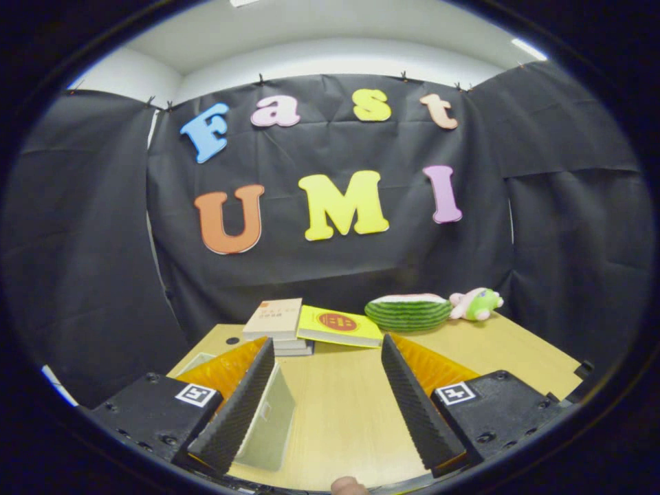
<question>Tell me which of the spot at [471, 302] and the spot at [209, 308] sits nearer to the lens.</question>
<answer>spot at [471, 302]</answer>
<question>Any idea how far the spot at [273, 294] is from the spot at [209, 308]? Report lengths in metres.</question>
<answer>0.346</answer>
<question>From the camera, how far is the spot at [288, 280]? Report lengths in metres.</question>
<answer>0.923</answer>
